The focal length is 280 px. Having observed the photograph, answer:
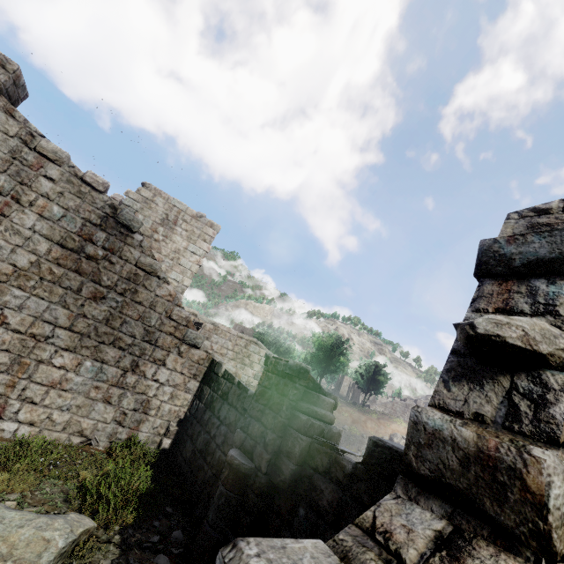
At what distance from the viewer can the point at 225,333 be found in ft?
51.5

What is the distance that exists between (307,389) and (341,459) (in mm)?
1491

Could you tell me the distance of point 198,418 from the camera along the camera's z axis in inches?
335

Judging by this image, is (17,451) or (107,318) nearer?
(17,451)

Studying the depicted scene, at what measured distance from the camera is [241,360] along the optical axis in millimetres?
15930

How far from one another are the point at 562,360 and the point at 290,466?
4362 millimetres

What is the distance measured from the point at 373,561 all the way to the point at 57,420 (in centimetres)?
905

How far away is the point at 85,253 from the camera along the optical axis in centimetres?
800

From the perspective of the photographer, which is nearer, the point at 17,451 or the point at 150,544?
the point at 150,544

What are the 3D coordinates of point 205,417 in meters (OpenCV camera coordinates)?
(-2.22, 3.95, 8.23)

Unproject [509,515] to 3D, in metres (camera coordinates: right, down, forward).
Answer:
(1.15, 1.17, 1.42)

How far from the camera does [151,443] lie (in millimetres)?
8695

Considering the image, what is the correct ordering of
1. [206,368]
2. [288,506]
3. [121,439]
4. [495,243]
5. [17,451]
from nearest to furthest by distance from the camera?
[495,243], [288,506], [17,451], [121,439], [206,368]

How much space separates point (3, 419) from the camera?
6.84 m

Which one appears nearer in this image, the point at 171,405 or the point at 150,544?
the point at 150,544

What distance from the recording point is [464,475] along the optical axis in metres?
1.63

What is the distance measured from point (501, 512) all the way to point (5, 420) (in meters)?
9.80

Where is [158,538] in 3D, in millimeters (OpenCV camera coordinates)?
(-2284, 4723, 5203)

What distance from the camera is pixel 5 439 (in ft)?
22.3

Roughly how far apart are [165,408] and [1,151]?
8.30 meters

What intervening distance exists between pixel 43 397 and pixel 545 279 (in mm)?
10167

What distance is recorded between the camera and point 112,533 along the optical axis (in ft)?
16.4

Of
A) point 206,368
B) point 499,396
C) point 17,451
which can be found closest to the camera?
point 499,396
